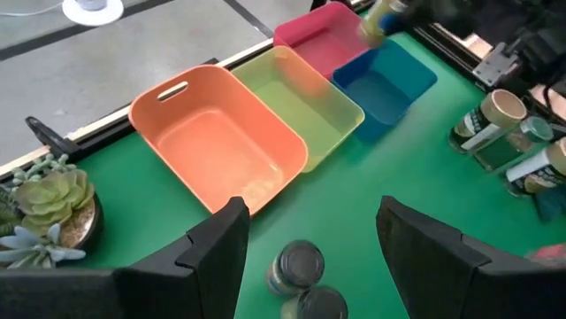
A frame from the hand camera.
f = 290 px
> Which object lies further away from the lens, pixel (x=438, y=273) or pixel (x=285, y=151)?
Pixel (x=285, y=151)
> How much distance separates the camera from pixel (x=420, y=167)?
19.4 inches
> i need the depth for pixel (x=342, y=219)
16.4 inches
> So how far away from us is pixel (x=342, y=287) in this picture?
14.6 inches
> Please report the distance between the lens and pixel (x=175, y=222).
14.4 inches
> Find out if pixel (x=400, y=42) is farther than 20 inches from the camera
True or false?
True
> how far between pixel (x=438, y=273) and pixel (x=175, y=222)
13.8 inches
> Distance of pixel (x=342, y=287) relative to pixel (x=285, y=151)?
7.7 inches
